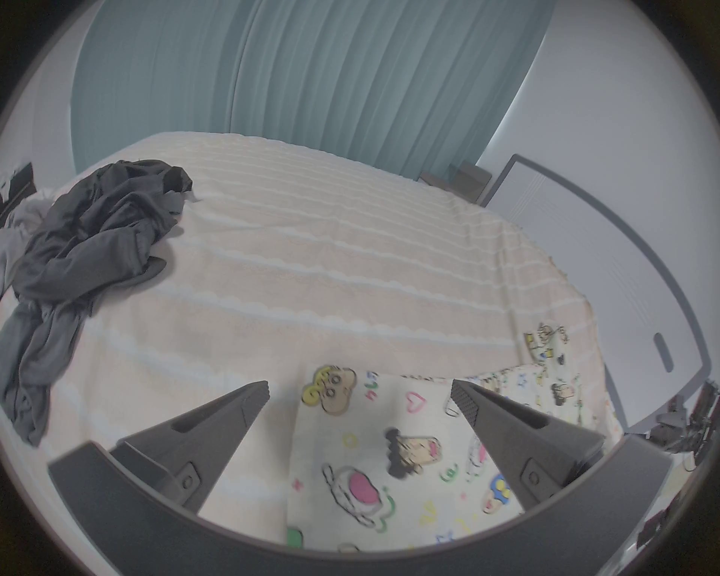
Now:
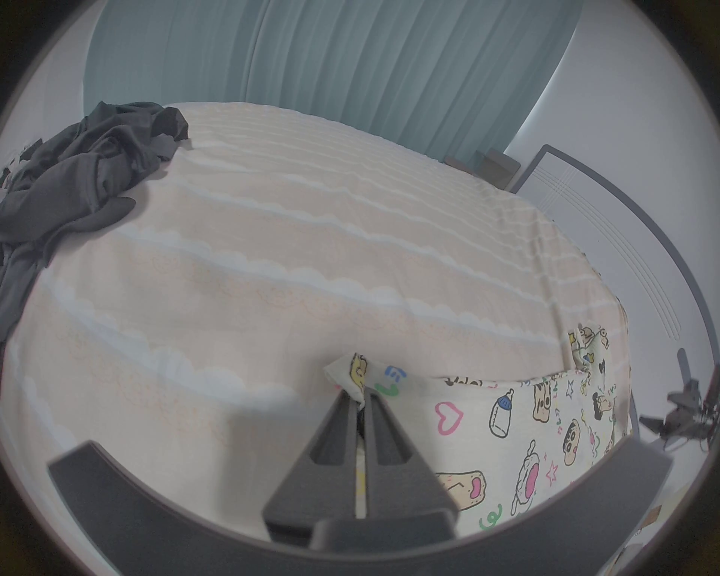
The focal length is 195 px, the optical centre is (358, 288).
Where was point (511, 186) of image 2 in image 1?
[483, 197]
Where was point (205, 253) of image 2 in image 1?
[236, 305]
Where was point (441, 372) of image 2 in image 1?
[399, 373]
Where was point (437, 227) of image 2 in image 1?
[403, 259]
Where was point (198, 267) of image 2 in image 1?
[235, 316]
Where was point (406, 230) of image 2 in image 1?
[376, 268]
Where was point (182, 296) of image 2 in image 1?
[229, 337]
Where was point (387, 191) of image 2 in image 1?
[362, 231]
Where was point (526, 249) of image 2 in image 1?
[490, 262]
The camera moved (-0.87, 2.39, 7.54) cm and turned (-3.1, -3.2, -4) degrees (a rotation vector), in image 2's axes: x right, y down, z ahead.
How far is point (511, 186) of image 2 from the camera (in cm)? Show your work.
Same point in image 1: (483, 197)
Lens distortion: too large to triangulate
Estimated depth ≈ 92.6 cm
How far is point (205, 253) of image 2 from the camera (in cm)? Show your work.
Same point in image 1: (236, 305)
Lens distortion: too large to triangulate
Estimated depth ≈ 11.5 cm
